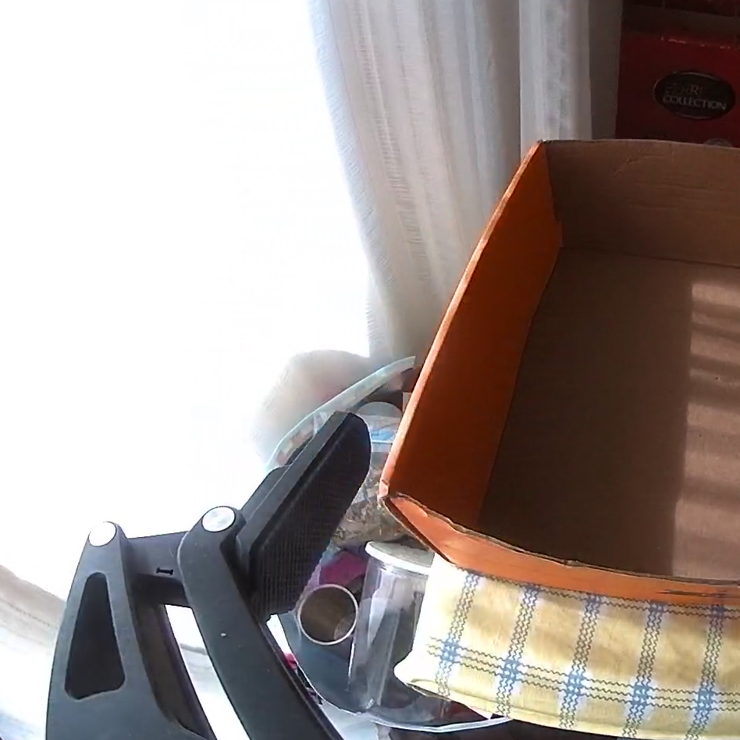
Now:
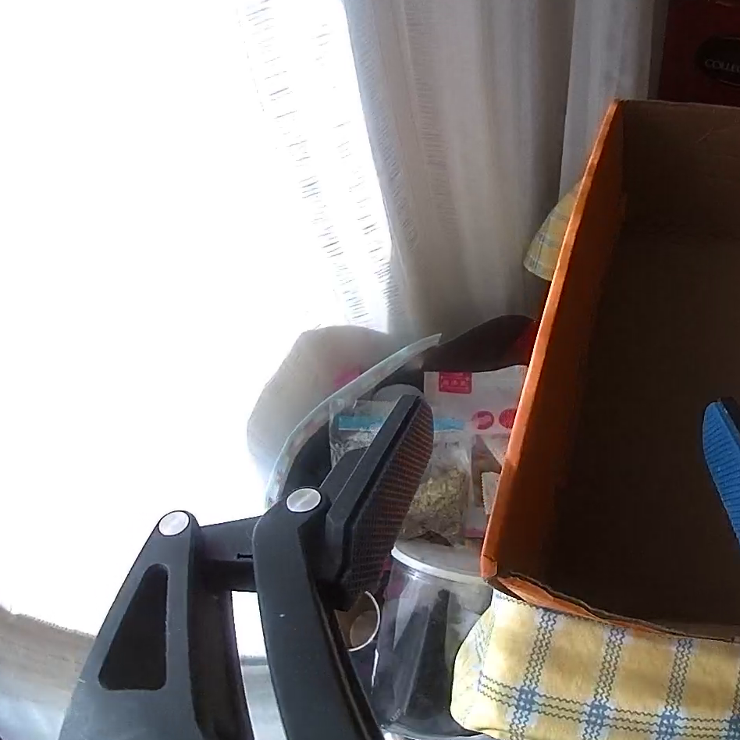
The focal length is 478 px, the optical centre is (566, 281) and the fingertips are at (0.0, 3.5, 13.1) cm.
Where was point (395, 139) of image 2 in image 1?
[366, 184]
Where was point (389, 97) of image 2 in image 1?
[358, 147]
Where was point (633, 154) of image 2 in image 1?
[559, 188]
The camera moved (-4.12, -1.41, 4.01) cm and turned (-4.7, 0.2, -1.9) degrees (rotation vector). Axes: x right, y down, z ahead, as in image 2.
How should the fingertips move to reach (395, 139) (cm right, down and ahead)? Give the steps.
Same point in image 1: (366, 184)
Lens distortion: too large to triangulate
Estimated depth ≈ 32.4 cm
Right of the camera ≈ -12.6 cm
Down from the camera ≈ -10.4 cm
From the fingertips = (right, down, depth) - fingertips = (-12.6, -10.4, 32.4) - (0.0, 3.5, 13.1) = (-12.6, -13.9, 19.3) cm
Is that point where the fingertips would close? no
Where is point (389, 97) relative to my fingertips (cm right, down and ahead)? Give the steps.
Same point in image 1: (358, 147)
Lens distortion: too large to triangulate
Estimated depth ≈ 30.0 cm
Right of the camera ≈ -12.4 cm
Down from the camera ≈ -12.9 cm
From the fingertips = (right, down, depth) - fingertips = (-12.4, -12.9, 30.0) - (0.0, 3.5, 13.1) = (-12.4, -16.4, 16.9) cm
Is that point where the fingertips would close? no
